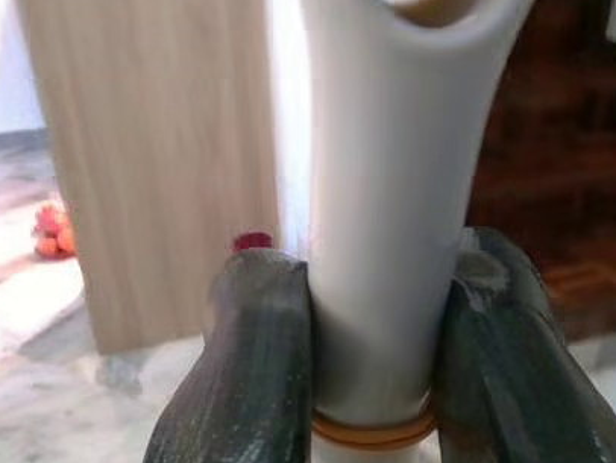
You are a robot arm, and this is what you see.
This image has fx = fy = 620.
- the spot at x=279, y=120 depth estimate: 1253 mm
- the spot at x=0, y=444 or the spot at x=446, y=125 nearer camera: the spot at x=446, y=125
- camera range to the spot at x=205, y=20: 1190 mm
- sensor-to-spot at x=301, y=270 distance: 86 mm
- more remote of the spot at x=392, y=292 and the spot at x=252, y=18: the spot at x=252, y=18
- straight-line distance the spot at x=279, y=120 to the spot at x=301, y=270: 1190 mm
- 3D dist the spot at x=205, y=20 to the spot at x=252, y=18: 90 mm
